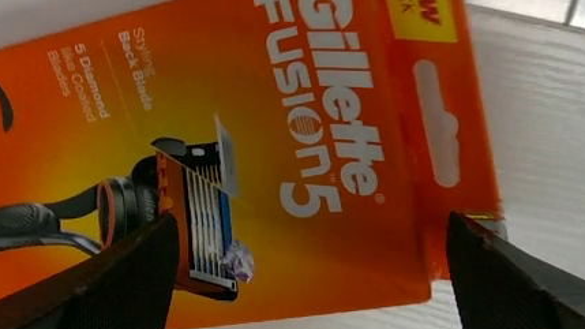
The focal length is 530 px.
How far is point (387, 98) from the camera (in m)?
0.14
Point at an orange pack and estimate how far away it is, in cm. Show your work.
Pixel: (293, 111)
Edge pixels: (153, 7), (224, 324)
Apparent size = √((224 − 153)² + (324 − 7)²) = 325 px
Real size ≈ 9.7 cm
Depth = focal length × real size / apparent size = 530 × 9.7 / 325 = 15.8 cm
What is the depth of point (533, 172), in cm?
16.2
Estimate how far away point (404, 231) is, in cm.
14.8
